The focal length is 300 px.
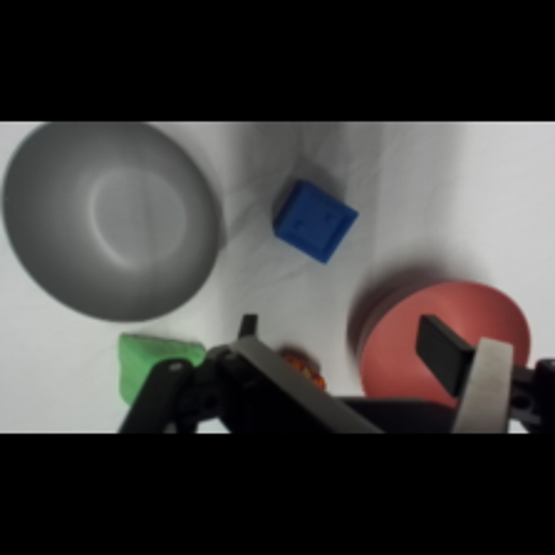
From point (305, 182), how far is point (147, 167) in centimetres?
15.8

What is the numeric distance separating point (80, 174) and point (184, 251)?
0.12 m

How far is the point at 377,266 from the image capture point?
1.107 feet

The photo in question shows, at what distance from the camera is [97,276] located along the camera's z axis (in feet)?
0.99

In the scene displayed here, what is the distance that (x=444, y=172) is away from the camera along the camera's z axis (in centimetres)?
31.1

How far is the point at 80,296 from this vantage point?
28.1cm

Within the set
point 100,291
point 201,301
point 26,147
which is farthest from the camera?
point 201,301

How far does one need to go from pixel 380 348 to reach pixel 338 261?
4.73 inches

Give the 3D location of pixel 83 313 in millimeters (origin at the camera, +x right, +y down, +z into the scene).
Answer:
(-178, 29, 272)

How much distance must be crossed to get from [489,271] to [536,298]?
0.243ft

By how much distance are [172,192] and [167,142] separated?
2.26 inches

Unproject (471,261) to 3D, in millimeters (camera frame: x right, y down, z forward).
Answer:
(220, -23, 341)

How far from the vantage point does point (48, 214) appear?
0.28 m

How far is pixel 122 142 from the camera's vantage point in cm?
27.3

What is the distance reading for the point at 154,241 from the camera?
1.037 ft

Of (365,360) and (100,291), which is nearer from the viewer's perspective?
(100,291)

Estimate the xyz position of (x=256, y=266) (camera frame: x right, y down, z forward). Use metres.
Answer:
(-0.025, -0.017, 0.330)

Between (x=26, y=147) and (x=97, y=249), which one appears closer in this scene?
(x=26, y=147)

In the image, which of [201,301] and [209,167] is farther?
[201,301]

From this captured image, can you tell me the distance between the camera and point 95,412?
375mm

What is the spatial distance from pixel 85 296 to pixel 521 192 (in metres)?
0.46

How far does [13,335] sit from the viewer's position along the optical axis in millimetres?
340

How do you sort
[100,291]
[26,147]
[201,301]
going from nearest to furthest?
[26,147] < [100,291] < [201,301]
